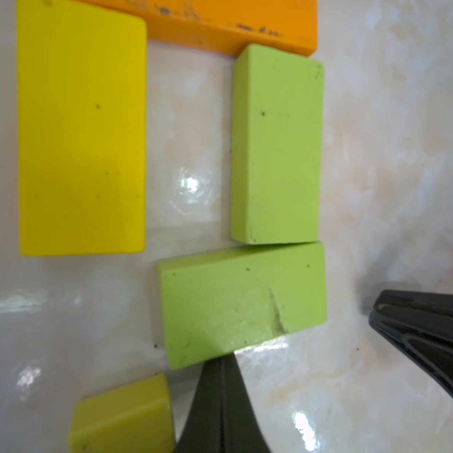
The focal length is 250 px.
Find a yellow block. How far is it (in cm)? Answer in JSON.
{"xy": [82, 44], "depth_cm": 6.4}
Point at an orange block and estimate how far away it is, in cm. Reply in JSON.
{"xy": [218, 25], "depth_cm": 7.6}
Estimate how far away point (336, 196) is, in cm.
11.4
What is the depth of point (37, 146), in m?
0.062
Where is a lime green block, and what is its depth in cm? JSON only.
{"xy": [276, 77], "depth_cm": 8.3}
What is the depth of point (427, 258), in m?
0.138
